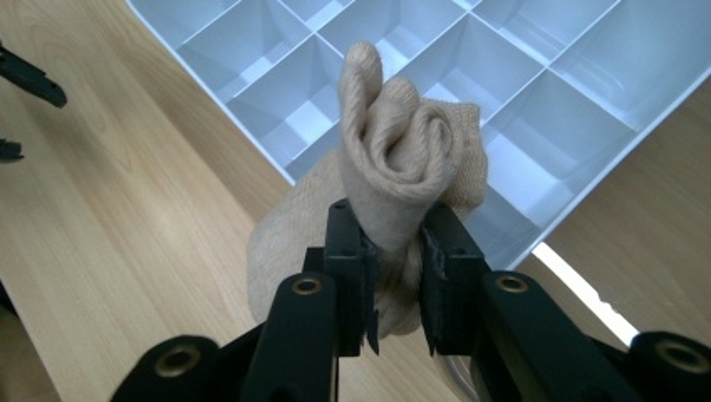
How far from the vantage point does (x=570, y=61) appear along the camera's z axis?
9.65 inches

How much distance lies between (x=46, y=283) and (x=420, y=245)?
0.31m

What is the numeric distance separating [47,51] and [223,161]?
0.22 m

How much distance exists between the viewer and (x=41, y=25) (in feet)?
1.14

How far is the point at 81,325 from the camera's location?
260mm

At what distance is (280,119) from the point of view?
281mm

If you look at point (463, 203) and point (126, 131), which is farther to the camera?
point (126, 131)

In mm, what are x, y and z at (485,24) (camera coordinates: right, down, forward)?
(83, -112, 228)

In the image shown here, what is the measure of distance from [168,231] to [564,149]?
0.955 ft

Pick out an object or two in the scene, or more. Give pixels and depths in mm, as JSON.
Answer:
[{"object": "rolled beige sock", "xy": [401, 159], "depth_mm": 77}]

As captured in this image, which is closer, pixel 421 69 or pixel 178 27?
pixel 421 69

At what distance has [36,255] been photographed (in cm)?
28.0

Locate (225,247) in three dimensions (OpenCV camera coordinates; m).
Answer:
(-0.093, 0.033, 0.264)

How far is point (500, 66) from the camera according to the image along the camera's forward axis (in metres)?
0.24

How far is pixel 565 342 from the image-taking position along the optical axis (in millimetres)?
53

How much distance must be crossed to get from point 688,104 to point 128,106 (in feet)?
1.42

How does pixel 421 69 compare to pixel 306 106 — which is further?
pixel 306 106

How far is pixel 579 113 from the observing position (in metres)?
0.22
